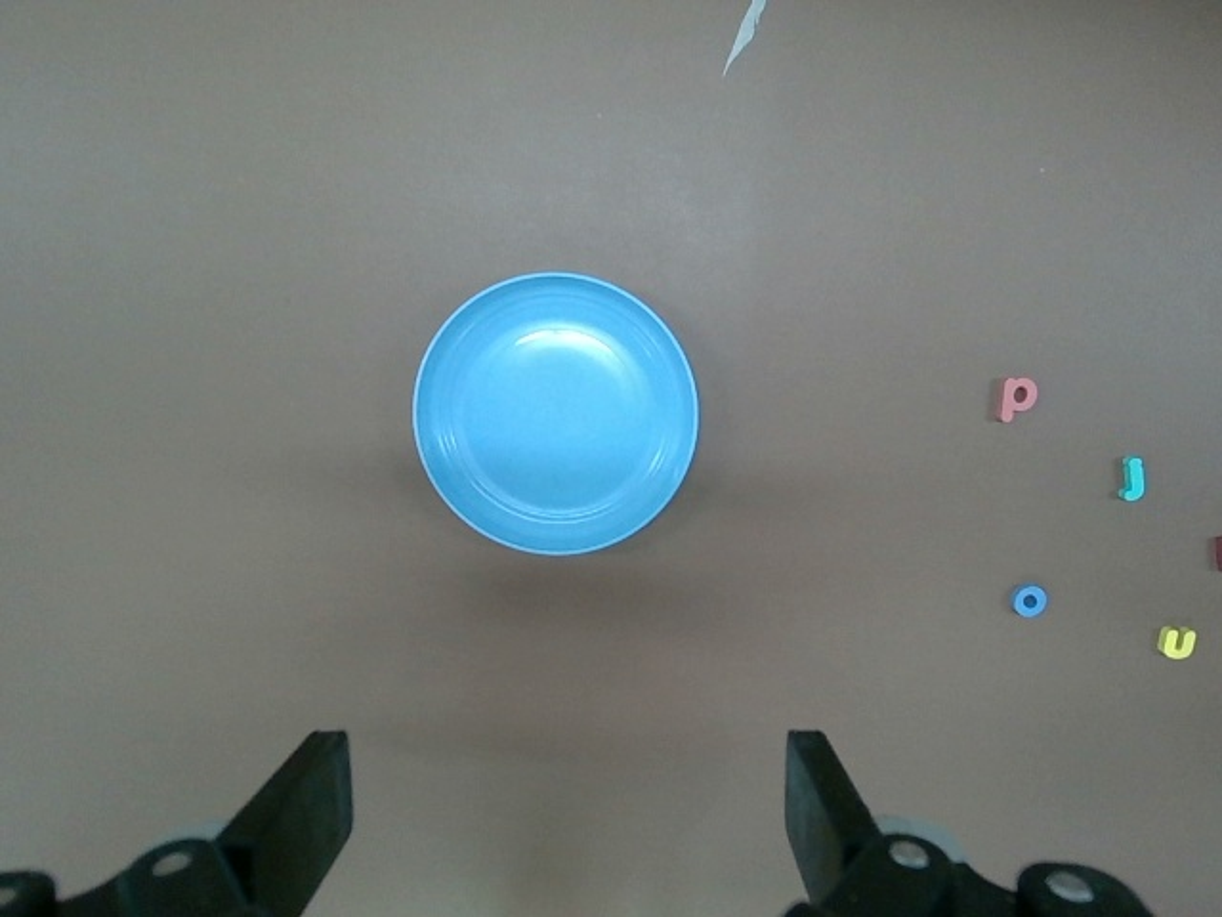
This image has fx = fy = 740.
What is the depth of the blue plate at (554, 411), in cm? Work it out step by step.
Physical size ≈ 19.6 cm
Edge pixels: (415, 413), (697, 413)
Size in pixels = 697 - 415 = 282 px
Depth = focal length · physical size / size in pixels = 740 · 19.6 / 282 = 51.4 cm
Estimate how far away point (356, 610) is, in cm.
56.2
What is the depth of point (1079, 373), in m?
0.539
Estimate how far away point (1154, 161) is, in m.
0.511
